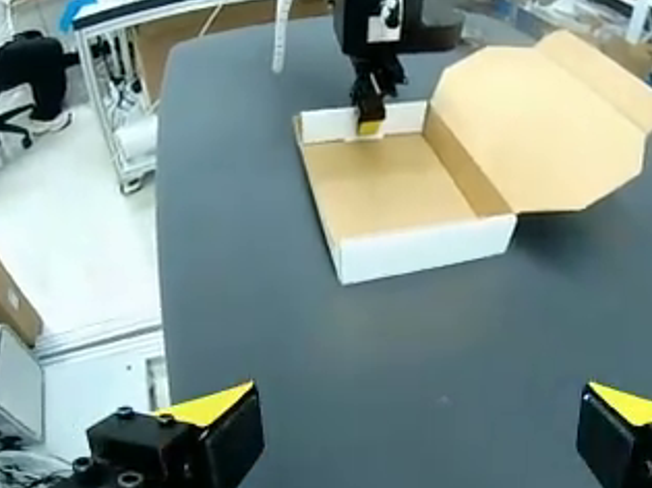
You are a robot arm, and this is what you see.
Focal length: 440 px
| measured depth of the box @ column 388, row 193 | 15 inches |
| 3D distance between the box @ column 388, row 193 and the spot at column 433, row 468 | 10 inches |
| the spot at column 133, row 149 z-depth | 62 inches |
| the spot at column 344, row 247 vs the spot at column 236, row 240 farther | The spot at column 236, row 240 |
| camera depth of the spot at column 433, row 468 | 9 inches |
